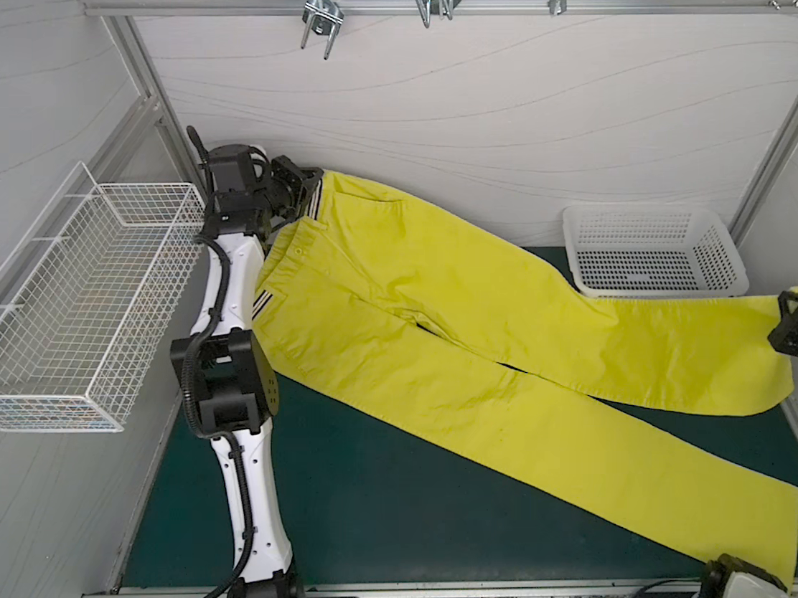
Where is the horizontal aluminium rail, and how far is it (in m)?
(91, 0), 0.787 m
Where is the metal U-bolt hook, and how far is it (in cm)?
(324, 16), 80.2 cm
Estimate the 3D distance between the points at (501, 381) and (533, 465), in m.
0.171
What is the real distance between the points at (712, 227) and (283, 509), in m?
1.020
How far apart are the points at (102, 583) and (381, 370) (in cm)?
55.2
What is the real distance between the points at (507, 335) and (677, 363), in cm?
33.9
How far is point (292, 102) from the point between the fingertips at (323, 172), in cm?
15.7
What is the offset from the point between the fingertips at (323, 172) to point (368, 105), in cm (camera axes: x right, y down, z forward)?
7.7, -13.4, 3.2
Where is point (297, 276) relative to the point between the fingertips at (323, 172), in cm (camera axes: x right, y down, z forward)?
-7.5, 18.6, 9.0
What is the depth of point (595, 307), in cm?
104.9
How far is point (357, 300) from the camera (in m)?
1.097
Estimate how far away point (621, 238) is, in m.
1.222
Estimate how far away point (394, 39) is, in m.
0.874
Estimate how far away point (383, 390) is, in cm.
99.1
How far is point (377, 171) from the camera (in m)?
1.113
